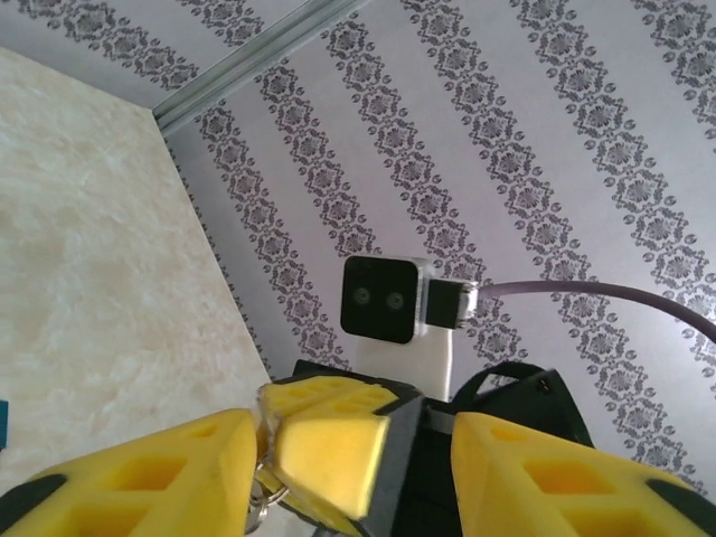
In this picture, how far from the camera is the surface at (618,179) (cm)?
62.3 centimetres
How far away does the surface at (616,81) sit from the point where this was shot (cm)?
61.6 centimetres
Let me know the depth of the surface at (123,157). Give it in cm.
61.1 centimetres
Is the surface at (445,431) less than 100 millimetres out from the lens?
no
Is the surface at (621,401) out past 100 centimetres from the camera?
no
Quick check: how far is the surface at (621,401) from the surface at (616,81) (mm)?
461 millimetres
